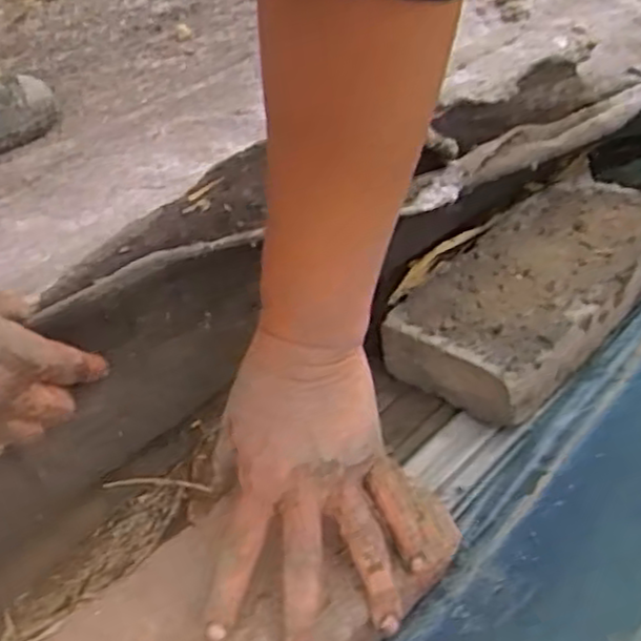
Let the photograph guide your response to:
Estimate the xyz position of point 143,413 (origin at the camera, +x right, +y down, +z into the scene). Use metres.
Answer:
(-0.112, 0.059, 0.484)

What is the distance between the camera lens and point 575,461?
0.451m

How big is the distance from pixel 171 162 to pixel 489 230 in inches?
11.51

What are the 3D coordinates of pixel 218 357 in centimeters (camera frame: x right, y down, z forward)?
(-6.8, 2.5, 50.9)

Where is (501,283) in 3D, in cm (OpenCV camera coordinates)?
(13.2, -2.7, 56.5)

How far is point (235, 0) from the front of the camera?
0.857 metres

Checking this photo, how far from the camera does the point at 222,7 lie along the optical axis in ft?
2.780

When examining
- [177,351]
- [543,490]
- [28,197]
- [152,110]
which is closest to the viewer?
[543,490]

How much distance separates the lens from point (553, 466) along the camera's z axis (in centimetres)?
46.4

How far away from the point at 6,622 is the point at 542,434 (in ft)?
1.161

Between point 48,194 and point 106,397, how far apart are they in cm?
27.5

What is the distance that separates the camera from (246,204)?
51.6 cm

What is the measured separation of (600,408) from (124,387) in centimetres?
30.3

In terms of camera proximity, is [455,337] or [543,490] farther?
[455,337]

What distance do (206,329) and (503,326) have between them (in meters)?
0.199

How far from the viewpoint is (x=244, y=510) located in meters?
0.389

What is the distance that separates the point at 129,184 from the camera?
680 mm

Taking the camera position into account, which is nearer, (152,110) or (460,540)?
(460,540)

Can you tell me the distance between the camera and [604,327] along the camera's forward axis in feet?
1.782

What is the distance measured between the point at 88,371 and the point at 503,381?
0.255m

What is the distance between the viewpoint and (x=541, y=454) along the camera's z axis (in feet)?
1.590

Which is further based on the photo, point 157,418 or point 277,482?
point 157,418

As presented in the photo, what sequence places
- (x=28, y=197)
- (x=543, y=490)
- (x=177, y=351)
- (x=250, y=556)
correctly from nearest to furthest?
(x=250, y=556), (x=543, y=490), (x=177, y=351), (x=28, y=197)
